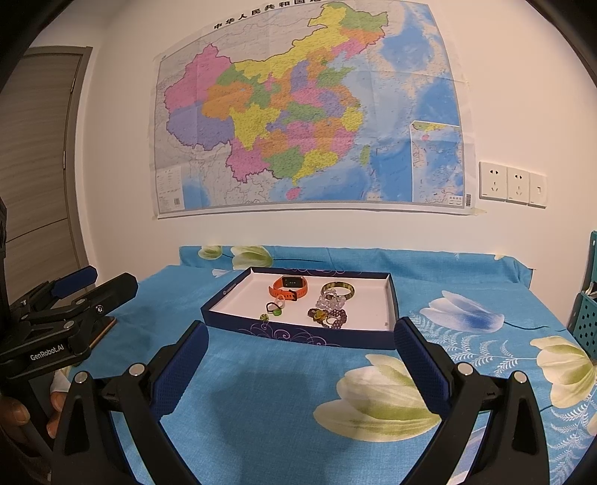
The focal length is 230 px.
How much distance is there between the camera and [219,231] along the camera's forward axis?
62.2 centimetres

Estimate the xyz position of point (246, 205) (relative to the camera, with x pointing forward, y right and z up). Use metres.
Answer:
(0.573, -0.138, 0.136)

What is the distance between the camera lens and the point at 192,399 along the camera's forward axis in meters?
0.201

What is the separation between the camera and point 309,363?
0.852 feet

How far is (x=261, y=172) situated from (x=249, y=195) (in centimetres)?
6.7

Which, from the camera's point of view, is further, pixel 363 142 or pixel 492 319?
pixel 363 142

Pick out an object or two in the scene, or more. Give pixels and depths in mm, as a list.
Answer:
- blue flowered cloth [392, 395]: 196 mm

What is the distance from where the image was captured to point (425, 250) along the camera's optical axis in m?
0.480

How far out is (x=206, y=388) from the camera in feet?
0.721

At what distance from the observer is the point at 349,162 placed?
1.535ft

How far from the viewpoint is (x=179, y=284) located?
48.3cm

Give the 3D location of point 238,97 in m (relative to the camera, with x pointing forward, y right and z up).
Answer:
(0.475, -0.159, 0.418)

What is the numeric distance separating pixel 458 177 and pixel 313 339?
46.1 centimetres

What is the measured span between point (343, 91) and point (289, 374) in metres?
0.550

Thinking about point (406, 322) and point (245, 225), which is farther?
point (245, 225)

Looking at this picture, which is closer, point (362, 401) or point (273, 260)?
point (362, 401)

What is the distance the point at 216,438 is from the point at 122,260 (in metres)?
1.025

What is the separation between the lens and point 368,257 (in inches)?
19.90
